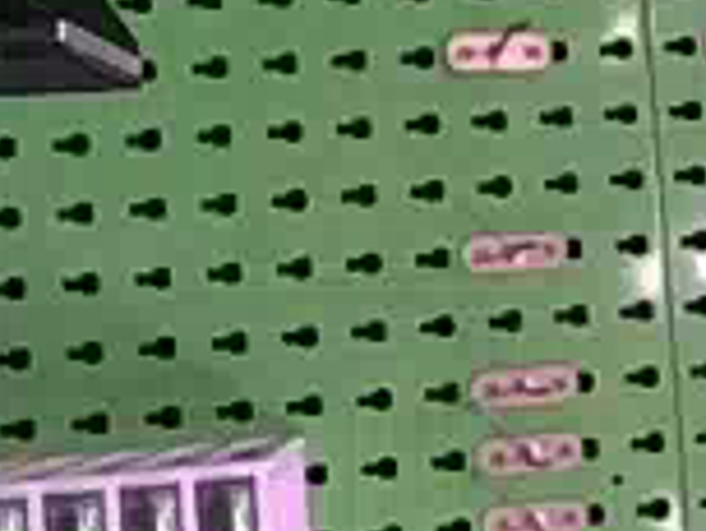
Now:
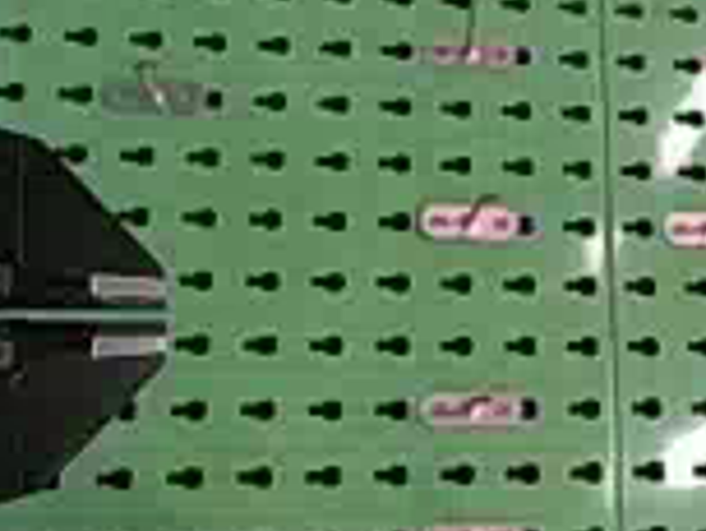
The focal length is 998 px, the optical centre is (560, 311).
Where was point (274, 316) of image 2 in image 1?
[301, 169]
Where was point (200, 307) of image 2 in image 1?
[223, 164]
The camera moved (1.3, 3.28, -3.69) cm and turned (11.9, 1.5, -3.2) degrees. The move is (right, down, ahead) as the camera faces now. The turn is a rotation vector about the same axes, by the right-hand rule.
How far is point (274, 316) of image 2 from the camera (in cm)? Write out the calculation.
Match in image 1: (301, 169)
Lens distortion: small
Corrected for the turn = (301, 169) rotated by (-11.9, -1.5, 3.2) degrees = (278, 362)
Shift in y = 362 − 316 = 46 px
Pixels from centre = 362 − 311 = 51 px
Depth = (focal length × move down − pixels from centre × move ahead) ÷ shift = (998 × 3.28 − 51 × (-3.69)) ÷ 46 = (3273.44 − (-188.19)) ÷ 46 = 3461.63 ÷ 46 = 75.3 cm
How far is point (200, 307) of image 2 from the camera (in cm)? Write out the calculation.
Match in image 1: (223, 164)
Lens distortion: small
Corrected for the turn = (223, 164) rotated by (-11.9, -1.5, 3.2) degrees = (200, 353)
Shift in y = 353 − 307 = 46 px
Pixels from centre = 353 − 311 = 42 px
Depth = (focal length × move down − pixels from centre × move ahead) ÷ shift = (998 × 3.28 − 42 × (-3.69)) ÷ 46 = (3273.44 − (-154.98)) ÷ 46 = 3428.42 ÷ 46 = 74.5 cm
